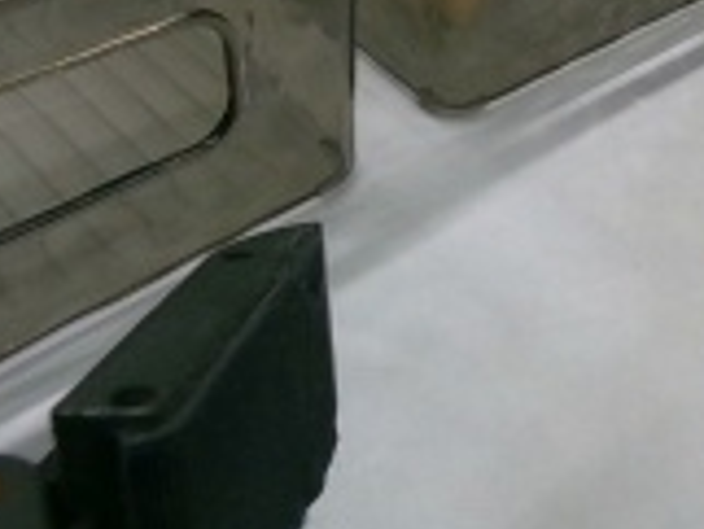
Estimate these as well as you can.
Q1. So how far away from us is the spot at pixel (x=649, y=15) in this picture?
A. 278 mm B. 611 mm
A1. A.

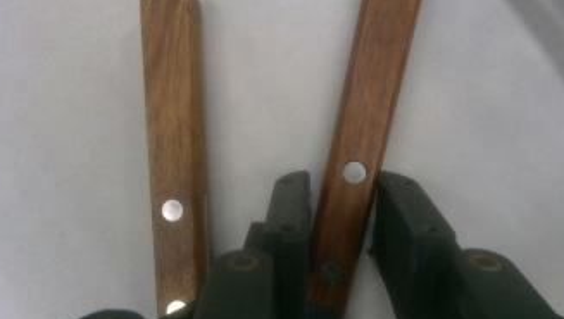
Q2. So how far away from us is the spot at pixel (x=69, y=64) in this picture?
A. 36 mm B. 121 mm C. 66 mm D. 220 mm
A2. B.

